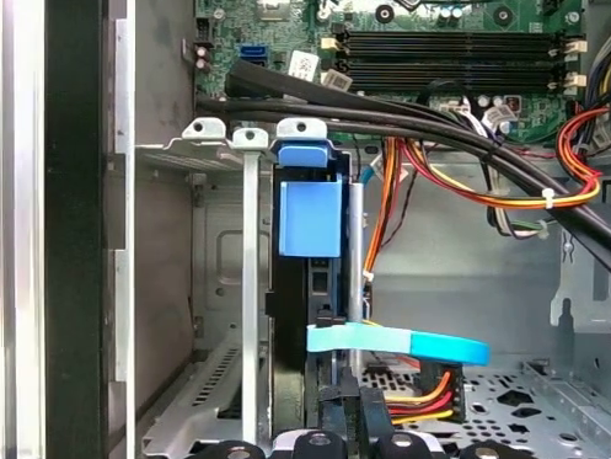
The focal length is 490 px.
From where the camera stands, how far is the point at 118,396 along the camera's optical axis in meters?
0.168

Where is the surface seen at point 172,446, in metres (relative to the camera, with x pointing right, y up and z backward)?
(-0.049, -0.081, -0.184)

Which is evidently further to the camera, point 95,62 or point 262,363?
point 262,363

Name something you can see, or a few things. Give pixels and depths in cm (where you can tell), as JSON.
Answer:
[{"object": "light blue data cable", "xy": [396, 342]}, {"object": "disk", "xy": [304, 284], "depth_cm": 17.6}, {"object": "red-yellow power plug", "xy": [455, 395], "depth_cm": 17.7}]

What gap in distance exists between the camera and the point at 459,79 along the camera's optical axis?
29.4 centimetres

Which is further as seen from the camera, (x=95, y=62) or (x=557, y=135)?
(x=557, y=135)

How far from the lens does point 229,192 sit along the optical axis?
32.6 centimetres

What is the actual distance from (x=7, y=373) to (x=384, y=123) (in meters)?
0.309

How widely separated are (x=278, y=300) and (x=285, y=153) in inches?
2.07

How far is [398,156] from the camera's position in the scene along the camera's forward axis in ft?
0.823

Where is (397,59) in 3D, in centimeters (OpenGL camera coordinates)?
(5.8, 10.6, -29.9)

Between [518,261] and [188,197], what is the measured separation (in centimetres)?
22.2

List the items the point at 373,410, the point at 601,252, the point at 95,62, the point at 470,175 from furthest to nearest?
the point at 470,175 > the point at 601,252 > the point at 95,62 > the point at 373,410

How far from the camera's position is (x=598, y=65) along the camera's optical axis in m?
0.288

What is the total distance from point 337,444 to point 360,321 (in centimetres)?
7.1

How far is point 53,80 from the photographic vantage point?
155mm

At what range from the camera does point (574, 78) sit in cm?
27.9

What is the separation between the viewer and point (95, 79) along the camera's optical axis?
154 millimetres
